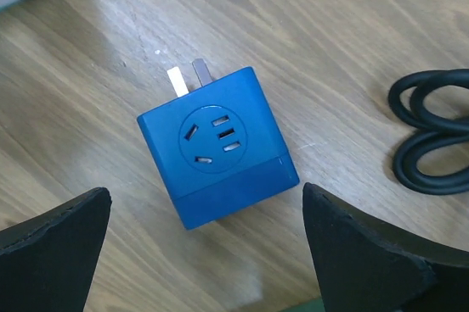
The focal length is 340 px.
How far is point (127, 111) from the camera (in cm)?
21.5
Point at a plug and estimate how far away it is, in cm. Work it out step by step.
Position in the image: (217, 147)
Edges: (193, 90), (244, 207)
Size in pixels = √((244 - 193)² + (207 - 90)²) = 128 px
Real size ≈ 5.8 cm
Depth = focal length × real size / size in pixels = 340 × 5.8 / 128 = 15.4 cm
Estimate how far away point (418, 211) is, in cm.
20.4
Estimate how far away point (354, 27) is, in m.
0.201
